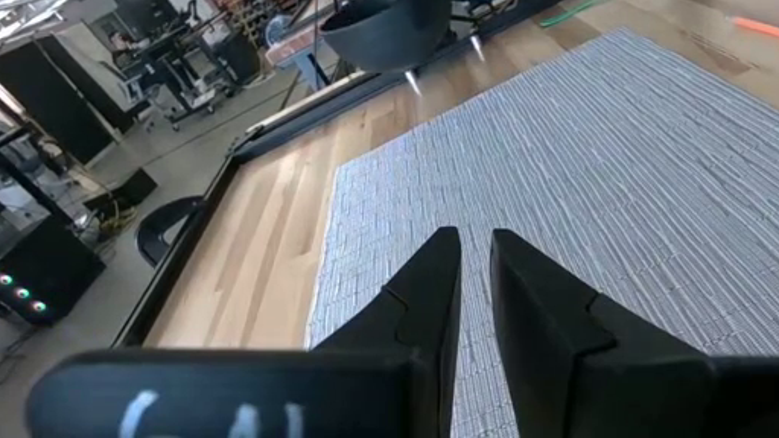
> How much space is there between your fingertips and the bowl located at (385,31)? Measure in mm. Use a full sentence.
The gap between the jaw tips and the bowl located at (385,31) is about 379 millimetres.
